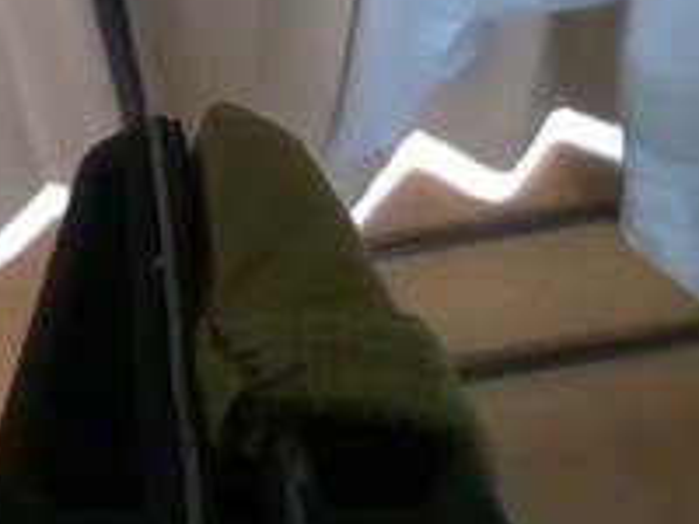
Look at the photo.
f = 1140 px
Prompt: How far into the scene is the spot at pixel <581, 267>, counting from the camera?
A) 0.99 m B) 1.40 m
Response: B

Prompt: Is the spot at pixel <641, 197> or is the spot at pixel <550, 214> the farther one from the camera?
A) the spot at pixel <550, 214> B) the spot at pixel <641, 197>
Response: A

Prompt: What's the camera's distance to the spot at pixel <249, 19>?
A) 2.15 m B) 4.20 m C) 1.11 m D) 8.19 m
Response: C

